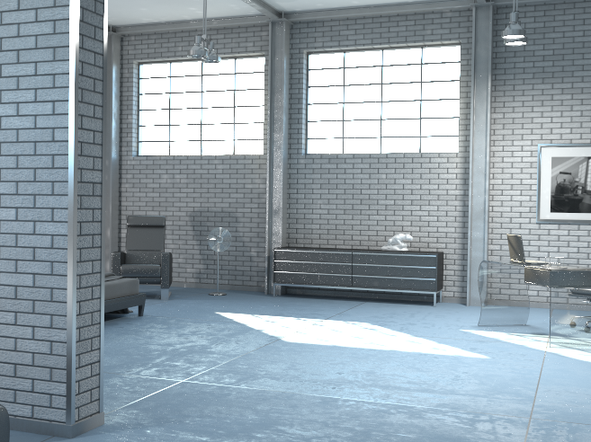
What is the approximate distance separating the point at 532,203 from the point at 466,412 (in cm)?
599

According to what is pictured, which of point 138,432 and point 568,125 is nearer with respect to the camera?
point 138,432

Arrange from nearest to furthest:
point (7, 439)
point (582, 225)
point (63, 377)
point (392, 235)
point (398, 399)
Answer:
1. point (7, 439)
2. point (63, 377)
3. point (398, 399)
4. point (582, 225)
5. point (392, 235)

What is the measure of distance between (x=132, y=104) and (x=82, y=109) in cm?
833

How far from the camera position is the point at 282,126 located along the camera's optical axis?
11239 mm

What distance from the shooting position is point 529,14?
1043 cm

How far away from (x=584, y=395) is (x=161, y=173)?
8034mm

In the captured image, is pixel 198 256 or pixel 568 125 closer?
pixel 568 125

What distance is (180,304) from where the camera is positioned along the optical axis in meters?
9.95

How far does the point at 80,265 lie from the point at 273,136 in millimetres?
7311

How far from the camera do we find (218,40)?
11871mm

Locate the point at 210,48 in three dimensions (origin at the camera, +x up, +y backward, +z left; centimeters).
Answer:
(225, -1032, 111)

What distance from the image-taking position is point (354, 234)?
11.2 meters

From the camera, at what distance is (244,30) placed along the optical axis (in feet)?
38.5

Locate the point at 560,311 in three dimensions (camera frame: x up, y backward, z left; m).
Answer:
(-0.83, -7.46, -2.43)

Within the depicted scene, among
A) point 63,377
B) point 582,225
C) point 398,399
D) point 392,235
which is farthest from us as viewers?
point 392,235

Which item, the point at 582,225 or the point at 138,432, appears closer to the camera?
the point at 138,432

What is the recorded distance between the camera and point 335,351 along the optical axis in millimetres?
6961

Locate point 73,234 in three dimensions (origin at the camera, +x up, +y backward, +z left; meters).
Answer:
(-0.07, -4.18, 1.18)

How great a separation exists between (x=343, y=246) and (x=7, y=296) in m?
7.30

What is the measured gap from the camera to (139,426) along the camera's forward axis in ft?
14.7

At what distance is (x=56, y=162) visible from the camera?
422 centimetres

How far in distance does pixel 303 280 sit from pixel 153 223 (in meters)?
2.24
